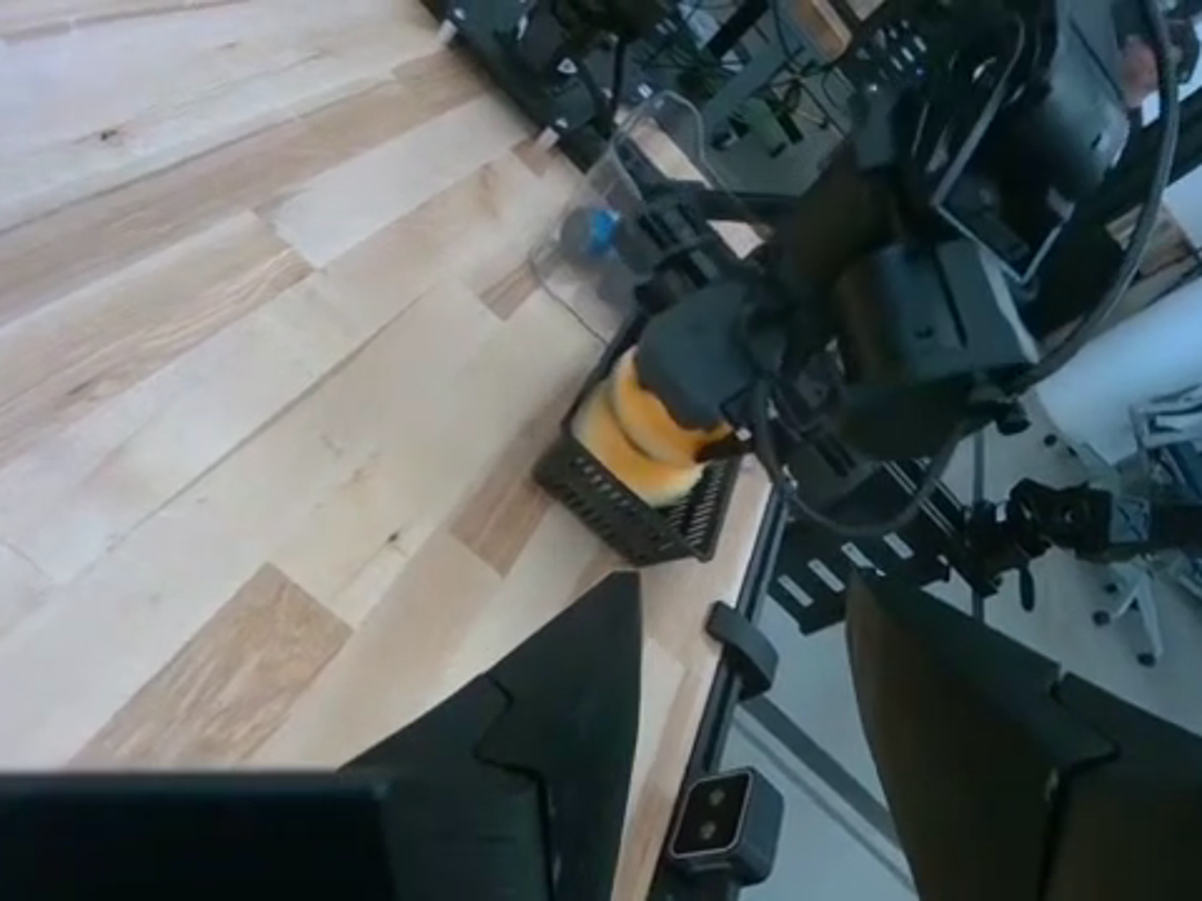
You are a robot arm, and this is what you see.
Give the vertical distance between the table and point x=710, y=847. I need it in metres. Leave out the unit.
0.03
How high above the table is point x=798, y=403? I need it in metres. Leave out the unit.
0.15
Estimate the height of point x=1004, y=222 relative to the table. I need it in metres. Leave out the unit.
0.27
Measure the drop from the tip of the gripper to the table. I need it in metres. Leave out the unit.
0.26
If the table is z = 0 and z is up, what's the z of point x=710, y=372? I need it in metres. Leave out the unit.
0.14
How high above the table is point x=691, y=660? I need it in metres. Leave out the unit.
0.00
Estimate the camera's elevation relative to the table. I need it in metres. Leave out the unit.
0.33
